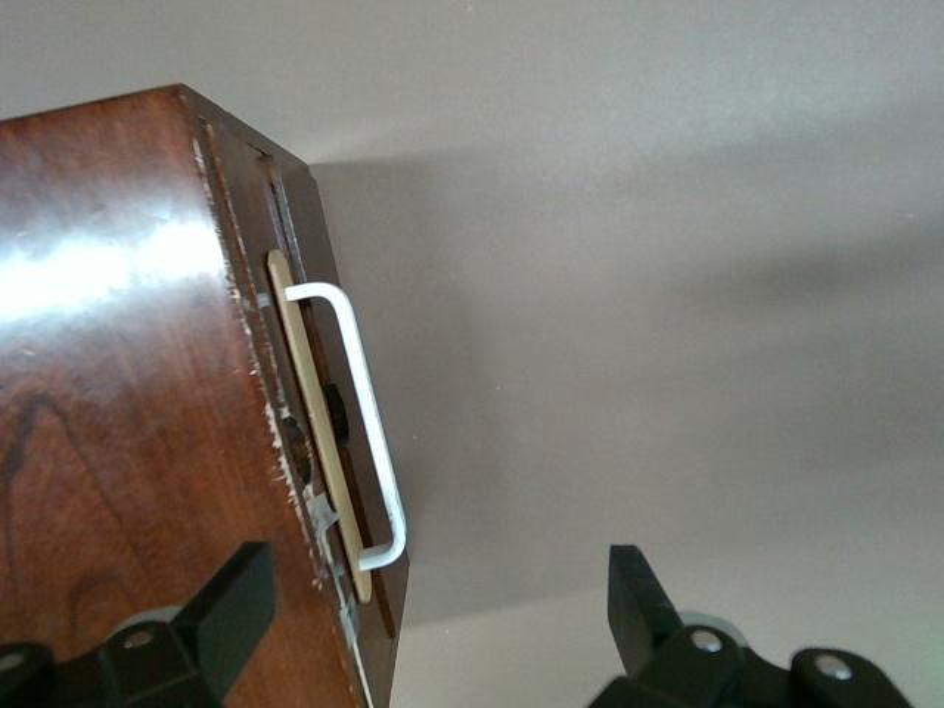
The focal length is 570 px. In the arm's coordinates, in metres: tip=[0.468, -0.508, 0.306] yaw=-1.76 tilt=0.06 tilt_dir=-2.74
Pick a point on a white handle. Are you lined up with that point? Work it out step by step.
White handle: pixel (378, 556)
Where the gripper would land: (451, 383)
Error right in the picture ≈ -0.043 m
Error up in the picture ≈ -0.072 m
Picture right, in the arm's axes = (cos(yaw), sin(yaw)) = (cos(-1.76), sin(-1.76)) = (-0.188, -0.982)
Picture up, in the arm's axes = (-sin(yaw), cos(yaw)) = (0.982, -0.188)
Move = error right · picture right + error up · picture up = -0.043 · (-0.188, -0.982) + (-0.072) · (0.982, -0.188) = (-0.063, 0.056) m
New position = tip + move = (0.468, -0.508) + (-0.063, 0.056) = (0.405, -0.452) m
Length of the move = √((-0.063)² + 0.056²) = 0.084 m
Lined up (within 0.02 m)? 0.084 ≥ 0.02, so no
